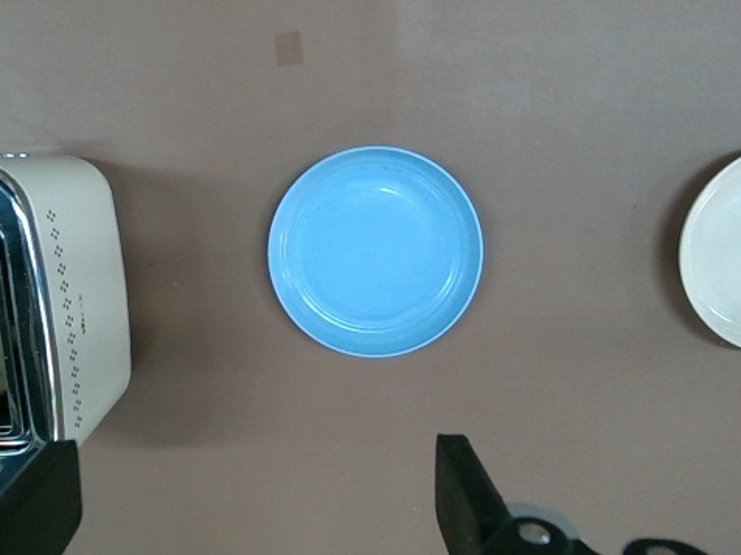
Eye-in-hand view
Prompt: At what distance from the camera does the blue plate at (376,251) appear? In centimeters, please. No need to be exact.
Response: Around 57 cm.

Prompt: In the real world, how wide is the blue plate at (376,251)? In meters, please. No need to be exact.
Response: Around 0.20 m.

